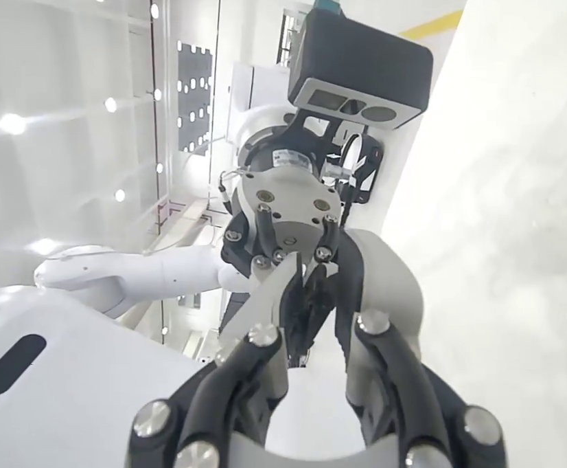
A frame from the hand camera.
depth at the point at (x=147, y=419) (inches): 2.8
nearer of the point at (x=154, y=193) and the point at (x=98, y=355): point at (x=98, y=355)
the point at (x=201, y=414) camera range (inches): 2.7
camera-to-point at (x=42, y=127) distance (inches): 196.8
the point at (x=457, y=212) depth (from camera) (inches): 16.4
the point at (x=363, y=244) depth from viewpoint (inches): 4.5
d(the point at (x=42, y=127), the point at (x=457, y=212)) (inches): 240.0
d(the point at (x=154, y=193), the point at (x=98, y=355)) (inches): 305.3
